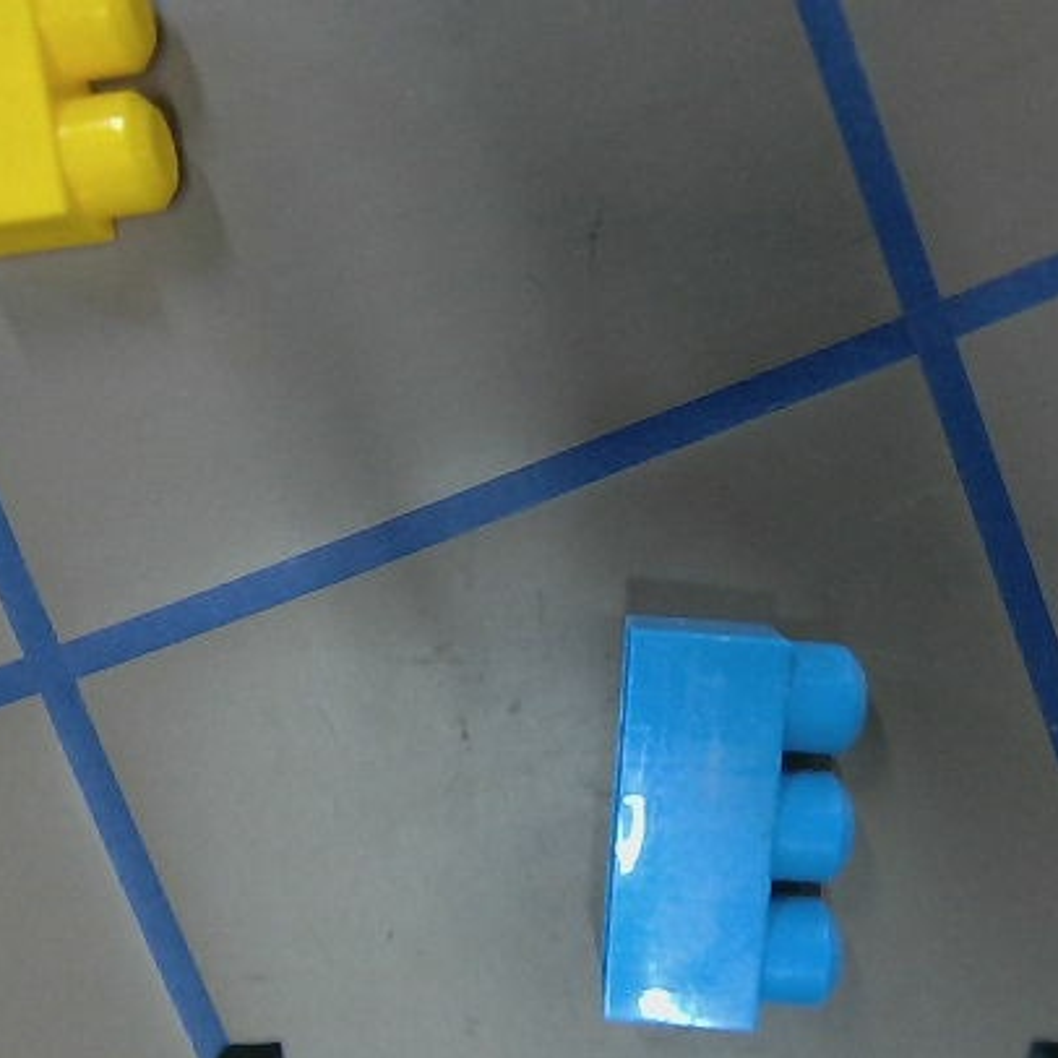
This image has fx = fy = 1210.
How far does the block near (710, 939) extend at its longest? I need it in centimeters. Maybe 9.7 cm.
At what distance from the camera does the block near (710, 939) appear? I need it in centimeters. The block near (710, 939) sits about 28.7 cm away.
Measure the width of the block near (710, 939) from the image. I need it in centimeters. 5.8 cm or so.
